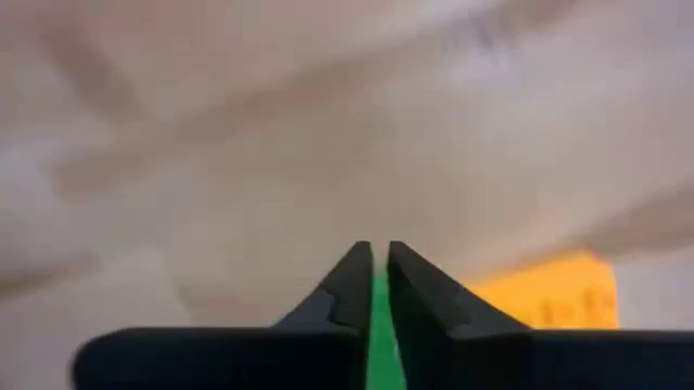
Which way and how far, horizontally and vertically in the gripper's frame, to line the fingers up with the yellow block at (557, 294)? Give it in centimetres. right: 7.5 centimetres, down: 3.0 centimetres
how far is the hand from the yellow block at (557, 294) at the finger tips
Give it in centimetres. around 8.4 centimetres
